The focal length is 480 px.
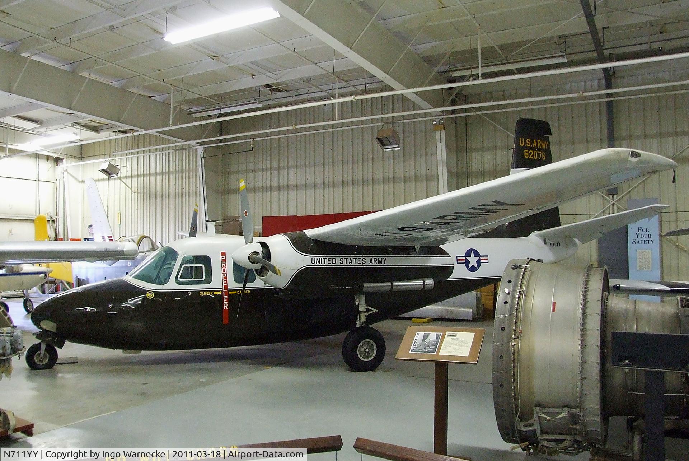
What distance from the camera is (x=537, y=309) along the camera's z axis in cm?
339

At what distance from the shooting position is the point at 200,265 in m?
7.61

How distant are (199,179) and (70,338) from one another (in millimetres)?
12113

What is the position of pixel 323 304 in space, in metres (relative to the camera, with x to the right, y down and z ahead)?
(-0.34, 1.24, 8.02)

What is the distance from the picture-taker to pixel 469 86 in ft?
48.3

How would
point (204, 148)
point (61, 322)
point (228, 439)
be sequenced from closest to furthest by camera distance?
1. point (228, 439)
2. point (61, 322)
3. point (204, 148)

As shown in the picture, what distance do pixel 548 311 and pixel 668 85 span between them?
9.69m

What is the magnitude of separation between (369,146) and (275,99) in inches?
159

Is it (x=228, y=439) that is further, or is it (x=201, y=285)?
(x=201, y=285)

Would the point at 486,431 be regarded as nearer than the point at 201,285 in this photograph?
Yes

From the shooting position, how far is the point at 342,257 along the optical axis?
23.7ft

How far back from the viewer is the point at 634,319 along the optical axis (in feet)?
10.8

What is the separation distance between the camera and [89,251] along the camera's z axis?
7.79m

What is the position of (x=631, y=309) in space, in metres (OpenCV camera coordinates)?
(2.01, 0.55, 3.37)

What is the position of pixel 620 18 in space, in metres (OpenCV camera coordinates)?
(6.35, -4.87, 11.05)

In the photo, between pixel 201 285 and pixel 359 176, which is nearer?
pixel 201 285

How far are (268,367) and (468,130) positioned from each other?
34.1 feet

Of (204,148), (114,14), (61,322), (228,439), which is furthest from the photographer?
(204,148)

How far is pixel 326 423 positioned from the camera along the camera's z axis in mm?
4969

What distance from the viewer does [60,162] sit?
957 inches

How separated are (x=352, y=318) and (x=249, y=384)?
2300 millimetres

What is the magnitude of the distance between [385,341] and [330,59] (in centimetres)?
808

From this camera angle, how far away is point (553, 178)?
4.45 meters
